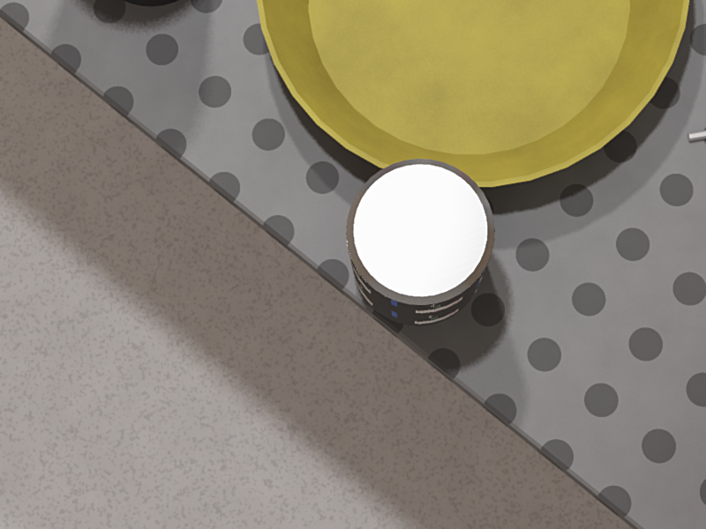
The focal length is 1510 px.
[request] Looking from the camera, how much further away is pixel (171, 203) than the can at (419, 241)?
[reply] My estimate is 96.6 centimetres.
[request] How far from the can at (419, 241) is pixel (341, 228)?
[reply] approx 12.1 centimetres
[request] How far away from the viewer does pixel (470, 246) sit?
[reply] It's roughly 74.8 centimetres from the lens.
